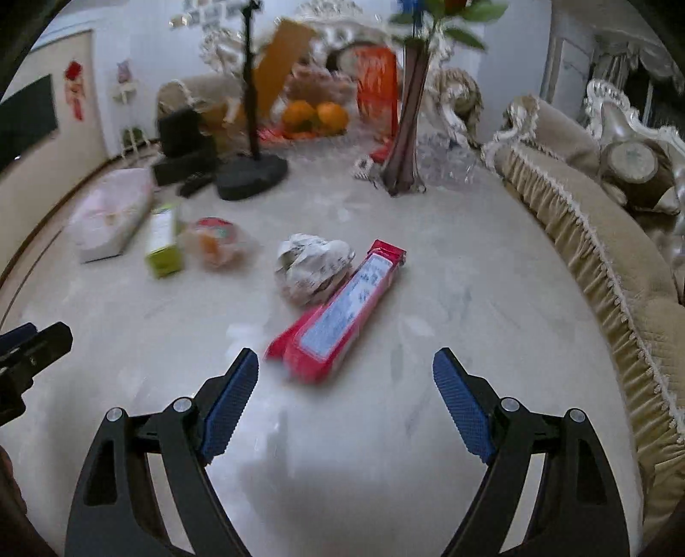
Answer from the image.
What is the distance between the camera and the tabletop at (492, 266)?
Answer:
Around 240 mm
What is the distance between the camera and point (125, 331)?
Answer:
Around 161 mm
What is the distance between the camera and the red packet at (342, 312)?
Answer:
Around 163 mm
